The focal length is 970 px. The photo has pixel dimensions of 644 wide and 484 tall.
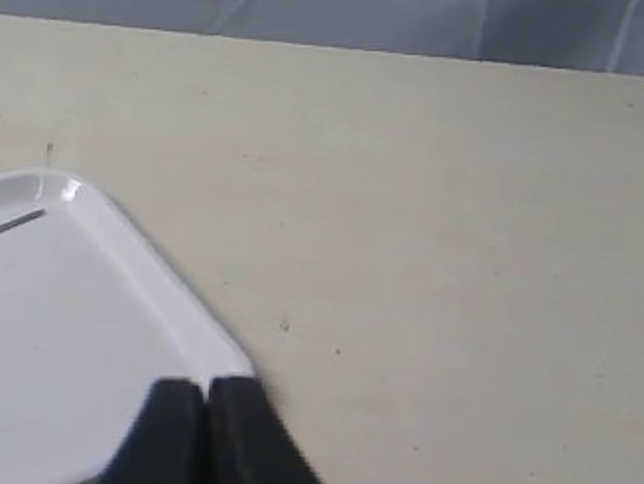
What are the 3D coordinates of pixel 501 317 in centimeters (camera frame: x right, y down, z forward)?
(8.2, 3.4, 46.4)

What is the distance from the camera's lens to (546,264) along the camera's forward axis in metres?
0.507

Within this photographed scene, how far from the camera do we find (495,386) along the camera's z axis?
1.387 ft

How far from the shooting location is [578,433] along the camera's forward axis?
1.337 ft

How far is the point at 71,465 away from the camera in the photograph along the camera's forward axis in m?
0.344

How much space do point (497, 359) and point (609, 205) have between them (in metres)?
0.169

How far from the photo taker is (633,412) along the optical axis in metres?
0.424

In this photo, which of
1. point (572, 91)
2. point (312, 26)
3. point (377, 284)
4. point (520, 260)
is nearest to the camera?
point (377, 284)

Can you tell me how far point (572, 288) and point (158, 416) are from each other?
1.353ft

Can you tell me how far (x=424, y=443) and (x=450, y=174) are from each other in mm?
218

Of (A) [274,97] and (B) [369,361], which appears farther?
(A) [274,97]

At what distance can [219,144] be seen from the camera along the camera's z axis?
557 mm

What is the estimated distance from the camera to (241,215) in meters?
0.499

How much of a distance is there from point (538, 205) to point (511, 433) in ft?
0.612

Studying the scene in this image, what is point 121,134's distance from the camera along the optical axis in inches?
21.66

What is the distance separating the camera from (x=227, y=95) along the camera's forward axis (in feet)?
2.003

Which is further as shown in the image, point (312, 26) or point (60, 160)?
point (312, 26)

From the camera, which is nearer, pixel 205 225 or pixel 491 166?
pixel 205 225

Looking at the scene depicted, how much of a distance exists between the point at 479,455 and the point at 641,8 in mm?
541

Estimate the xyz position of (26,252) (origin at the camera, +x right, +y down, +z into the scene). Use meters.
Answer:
(-0.137, 0.005, 0.441)

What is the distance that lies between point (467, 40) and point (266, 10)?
170 mm

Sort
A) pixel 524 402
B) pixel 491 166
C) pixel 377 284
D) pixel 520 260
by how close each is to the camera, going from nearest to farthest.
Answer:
pixel 524 402 → pixel 377 284 → pixel 520 260 → pixel 491 166

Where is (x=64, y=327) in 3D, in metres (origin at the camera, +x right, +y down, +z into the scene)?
(-0.109, 0.036, 0.403)
